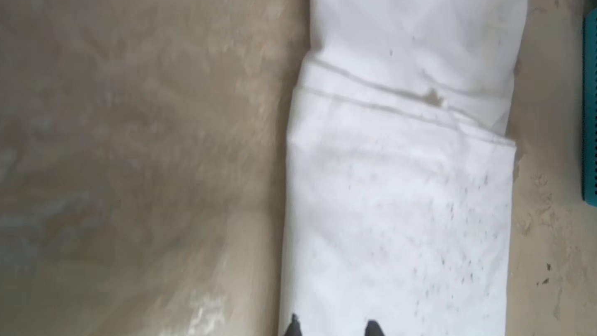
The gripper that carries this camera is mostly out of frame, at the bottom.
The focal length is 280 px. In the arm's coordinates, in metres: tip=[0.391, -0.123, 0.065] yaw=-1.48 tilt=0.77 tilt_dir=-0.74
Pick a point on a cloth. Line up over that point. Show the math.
Cloth: pixel (402, 154)
Going straight down, the gripper lands at: (270, 289)
Error right in the picture ≈ 0.083 m
Error up in the picture ≈ 0.066 m
Picture right, in the arm's axes = (cos(yaw), sin(yaw)) = (cos(-1.48), sin(-1.48)) = (0.091, -0.996)
Picture up, in the arm's axes = (-sin(yaw), cos(yaw)) = (0.996, 0.091)
Move = error right * picture right + error up * picture up = 0.083 * (0.091, -0.996) + 0.066 * (0.996, 0.091) = (0.073, -0.077) m
New position = tip + move = (0.391, -0.123) + (0.073, -0.077) = (0.464, -0.200) m
Distance to move = sqrt(0.073^2 + (-0.077)^2) = 0.106 m
Lined up before the move (within 0.02 m)? 0.106 >= 0.02, so no
